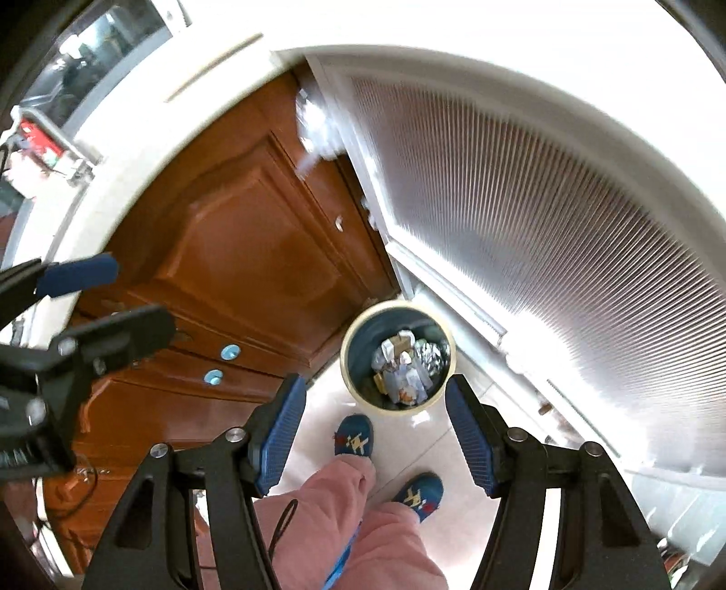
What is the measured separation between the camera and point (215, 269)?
36.7cm

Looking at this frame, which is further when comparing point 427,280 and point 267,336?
point 267,336

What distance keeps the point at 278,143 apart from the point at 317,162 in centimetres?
7.1

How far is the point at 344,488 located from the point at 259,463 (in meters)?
0.553

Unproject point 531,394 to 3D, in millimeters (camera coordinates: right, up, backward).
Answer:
(395, -223, -554)

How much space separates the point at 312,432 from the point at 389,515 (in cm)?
37.2

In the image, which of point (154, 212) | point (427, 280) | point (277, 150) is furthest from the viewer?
point (427, 280)

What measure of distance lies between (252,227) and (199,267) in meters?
0.094

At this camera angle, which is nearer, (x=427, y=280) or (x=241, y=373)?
(x=427, y=280)

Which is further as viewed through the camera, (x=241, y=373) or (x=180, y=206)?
(x=241, y=373)

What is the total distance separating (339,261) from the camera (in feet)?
1.863

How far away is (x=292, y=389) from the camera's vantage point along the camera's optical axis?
10.3 centimetres

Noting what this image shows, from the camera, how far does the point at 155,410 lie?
1.350 ft

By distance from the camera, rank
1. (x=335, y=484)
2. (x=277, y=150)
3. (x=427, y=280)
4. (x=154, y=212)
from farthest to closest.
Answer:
(x=335, y=484) > (x=427, y=280) > (x=277, y=150) > (x=154, y=212)

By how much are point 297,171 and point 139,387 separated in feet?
1.436

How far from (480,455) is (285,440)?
2.62 inches

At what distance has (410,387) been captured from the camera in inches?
27.70

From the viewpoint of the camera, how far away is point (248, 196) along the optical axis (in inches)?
12.94

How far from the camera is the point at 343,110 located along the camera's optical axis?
0.245m

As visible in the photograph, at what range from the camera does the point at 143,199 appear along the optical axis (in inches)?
8.60

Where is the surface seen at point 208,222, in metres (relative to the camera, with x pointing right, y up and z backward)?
(-0.196, 0.098, -0.309)

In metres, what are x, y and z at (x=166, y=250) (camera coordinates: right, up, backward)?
(-0.245, 0.062, -0.286)

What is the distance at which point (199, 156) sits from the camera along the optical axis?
23.8 centimetres
